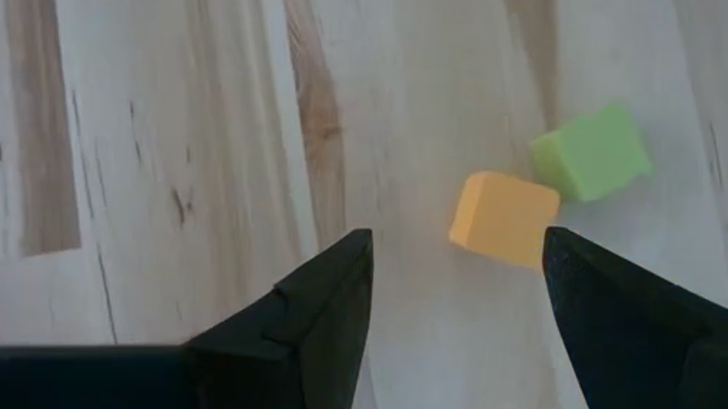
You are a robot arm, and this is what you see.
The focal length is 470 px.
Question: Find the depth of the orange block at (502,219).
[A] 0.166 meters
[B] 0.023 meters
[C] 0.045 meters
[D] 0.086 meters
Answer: A

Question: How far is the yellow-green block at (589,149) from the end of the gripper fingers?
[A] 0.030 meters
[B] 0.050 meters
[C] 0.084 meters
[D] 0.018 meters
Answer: C

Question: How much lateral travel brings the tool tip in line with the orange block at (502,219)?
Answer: 0.019 meters right.

